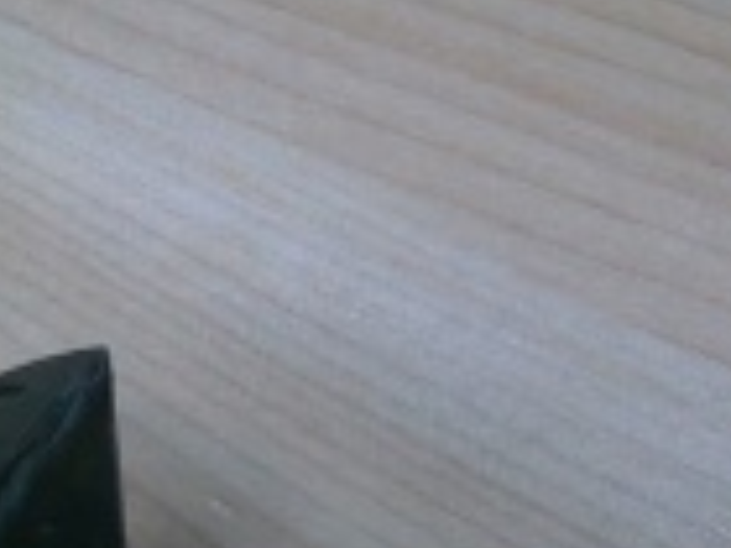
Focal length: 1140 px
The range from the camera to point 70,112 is 0.135 meters.
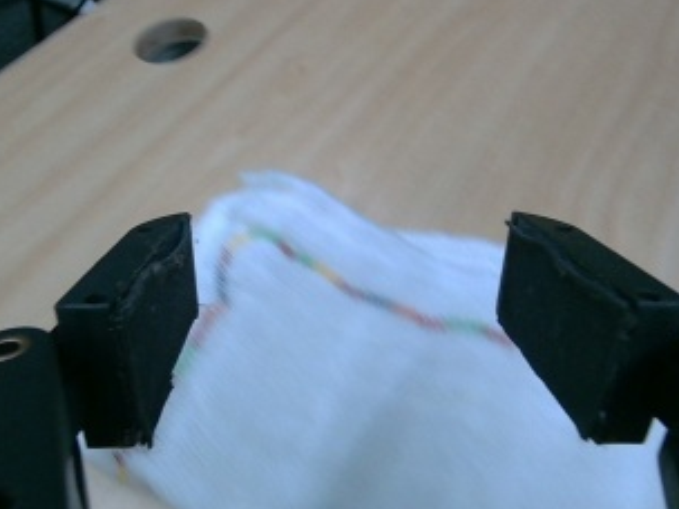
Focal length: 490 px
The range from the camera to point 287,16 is 0.323 meters.
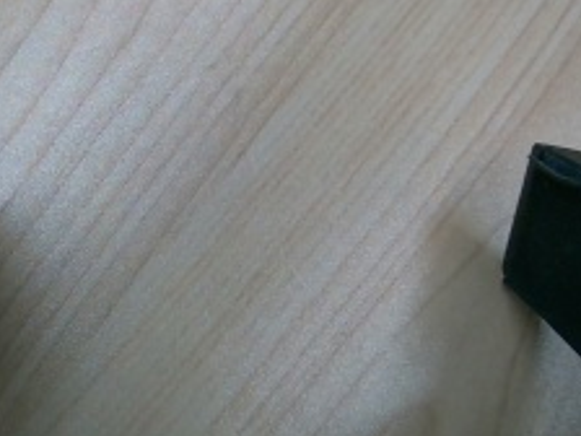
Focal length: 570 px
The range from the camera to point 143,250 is 0.094 meters.
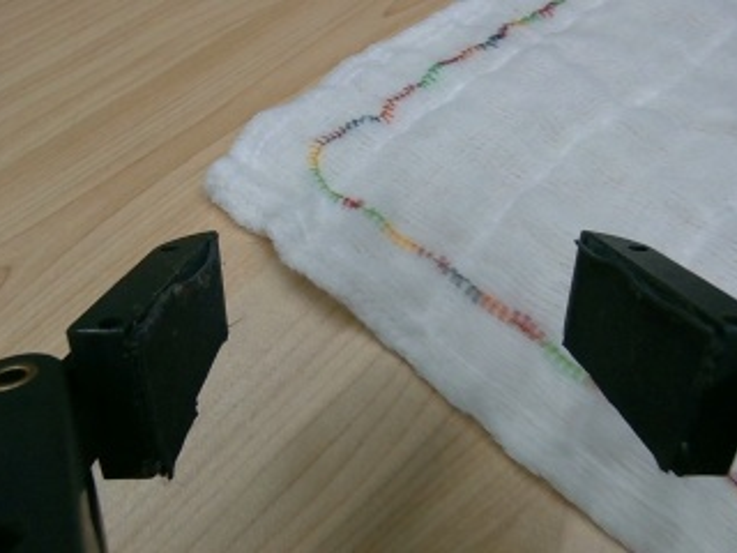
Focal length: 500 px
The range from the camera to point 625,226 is 0.159 meters.
